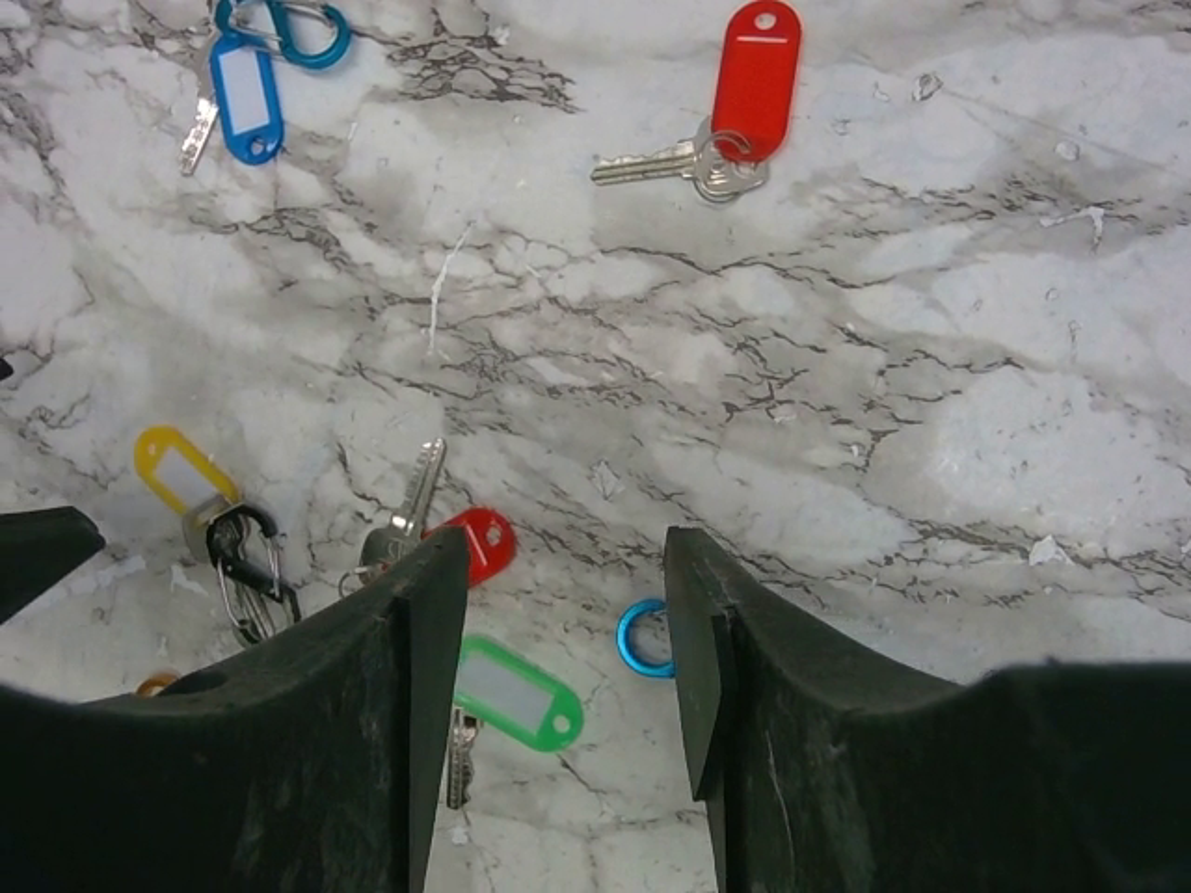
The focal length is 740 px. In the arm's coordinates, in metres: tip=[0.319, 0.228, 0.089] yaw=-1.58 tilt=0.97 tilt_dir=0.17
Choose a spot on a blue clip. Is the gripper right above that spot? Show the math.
Blue clip: pixel (642, 639)
Going straight down, the gripper lands at: (633, 526)
Offset right in the image ≈ 0.002 m
Offset up in the image ≈ -0.034 m
Image right, in the arm's axes = (cos(yaw), sin(yaw)) = (cos(-1.58), sin(-1.58)) = (-0.009, -1.000)
Image up, in the arm's axes = (-sin(yaw), cos(yaw)) = (1.000, -0.009)
Move = offset right * image right + offset up * image up = 0.002 * (-0.009, -1.000) + (-0.034) * (1.000, -0.009) = (-0.034, -0.002) m
Target = tip + move = (0.319, 0.228) + (-0.034, -0.002) = (0.285, 0.226) m
Distance to move = sqrt((-0.034)^2 + (-0.002)^2) = 0.034 m
Lined up (within 0.02 m)? 0.034 >= 0.02, so no
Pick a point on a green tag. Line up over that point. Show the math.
Green tag: pixel (518, 694)
Going straight down, the gripper lands at: (633, 526)
Offset right in the image ≈ -0.037 m
Offset up in the image ≈ -0.052 m
Image right, in the arm's axes = (cos(yaw), sin(yaw)) = (cos(-1.58), sin(-1.58)) = (-0.009, -1.000)
Image up, in the arm's axes = (-sin(yaw), cos(yaw)) = (1.000, -0.009)
Move = offset right * image right + offset up * image up = -0.037 * (-0.009, -1.000) + (-0.052) * (1.000, -0.009) = (-0.052, 0.037) m
Target = tip + move = (0.319, 0.228) + (-0.052, 0.037) = (0.267, 0.265) m
Distance to move = sqrt((-0.052)^2 + 0.037^2) = 0.064 m
Lined up before the move (within 0.02 m)? 0.064 >= 0.02, so no
